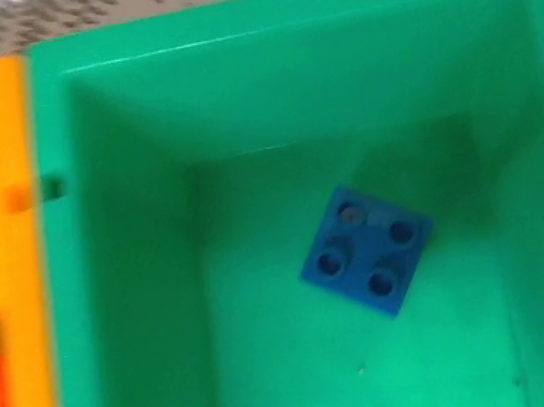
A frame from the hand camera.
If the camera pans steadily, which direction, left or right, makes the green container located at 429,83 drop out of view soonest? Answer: Left
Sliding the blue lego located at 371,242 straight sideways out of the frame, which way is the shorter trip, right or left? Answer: Right
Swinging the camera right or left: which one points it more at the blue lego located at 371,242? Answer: Right
